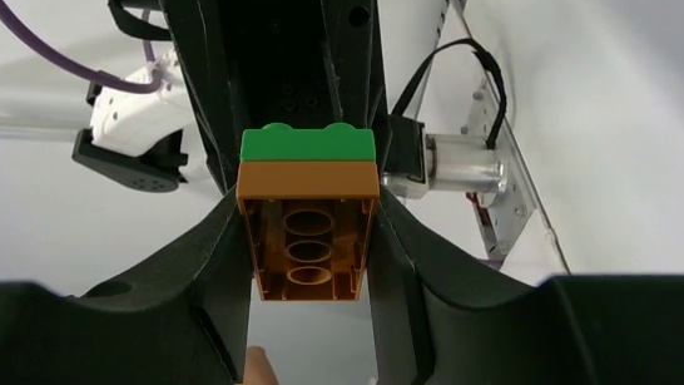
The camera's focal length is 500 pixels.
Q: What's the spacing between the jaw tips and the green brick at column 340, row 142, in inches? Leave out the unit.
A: 1.4
